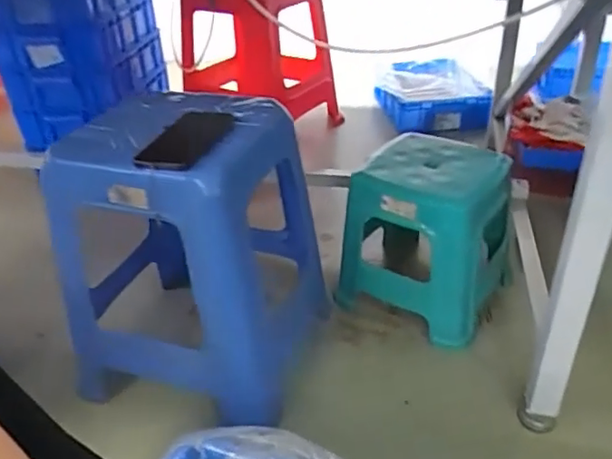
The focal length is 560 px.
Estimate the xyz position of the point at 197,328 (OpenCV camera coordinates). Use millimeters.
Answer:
(-224, 204, 1165)

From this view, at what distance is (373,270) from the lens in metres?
1.02

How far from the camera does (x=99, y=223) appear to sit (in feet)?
3.43

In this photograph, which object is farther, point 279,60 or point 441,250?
point 279,60

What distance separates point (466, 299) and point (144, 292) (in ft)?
2.13

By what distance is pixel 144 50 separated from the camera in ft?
5.42

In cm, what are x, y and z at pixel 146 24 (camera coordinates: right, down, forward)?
(-45.2, -58.2, 160.8)

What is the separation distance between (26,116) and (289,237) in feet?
3.07

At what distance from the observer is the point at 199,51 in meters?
1.70

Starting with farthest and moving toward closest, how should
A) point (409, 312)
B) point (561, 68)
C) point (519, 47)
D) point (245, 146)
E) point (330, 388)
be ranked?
point (561, 68) → point (519, 47) → point (409, 312) → point (330, 388) → point (245, 146)

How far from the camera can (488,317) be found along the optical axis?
41.27 inches

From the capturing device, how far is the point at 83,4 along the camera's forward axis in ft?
4.99

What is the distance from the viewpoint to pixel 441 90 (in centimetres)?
164.4

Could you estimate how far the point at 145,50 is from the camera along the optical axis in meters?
1.65

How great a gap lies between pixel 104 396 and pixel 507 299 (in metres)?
0.72

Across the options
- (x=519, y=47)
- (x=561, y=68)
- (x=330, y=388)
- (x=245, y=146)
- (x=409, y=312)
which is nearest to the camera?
(x=245, y=146)

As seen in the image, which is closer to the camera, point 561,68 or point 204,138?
point 204,138

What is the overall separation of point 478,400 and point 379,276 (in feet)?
0.88

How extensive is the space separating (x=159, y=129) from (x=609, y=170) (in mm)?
603

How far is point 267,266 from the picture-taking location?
44.77 inches

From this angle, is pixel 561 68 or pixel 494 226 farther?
pixel 561 68

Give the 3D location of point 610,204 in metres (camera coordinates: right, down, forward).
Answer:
(0.361, -0.030, 0.662)

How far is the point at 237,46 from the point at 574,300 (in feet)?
4.28
